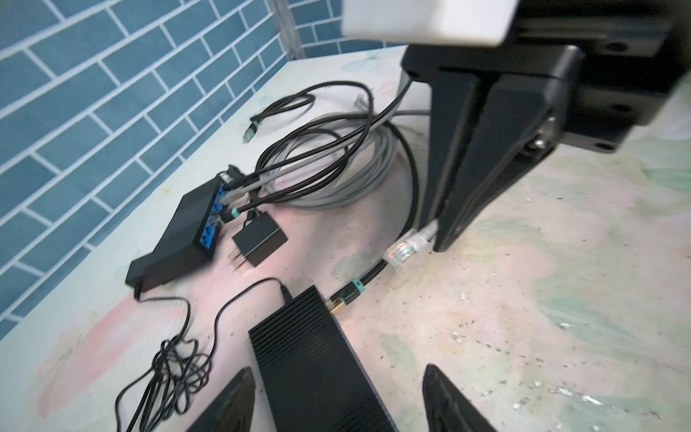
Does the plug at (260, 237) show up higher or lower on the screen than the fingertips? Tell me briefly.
The plug at (260, 237) is higher in the photo.
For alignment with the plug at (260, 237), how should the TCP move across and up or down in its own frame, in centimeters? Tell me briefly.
Move the gripper 7.9 centimeters left and 3.2 centimeters down.
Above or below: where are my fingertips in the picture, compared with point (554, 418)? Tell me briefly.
In the picture, the fingertips are above point (554, 418).
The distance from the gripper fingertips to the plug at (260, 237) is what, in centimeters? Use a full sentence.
From the fingertips, the distance to the plug at (260, 237) comes to 19.3 centimeters.
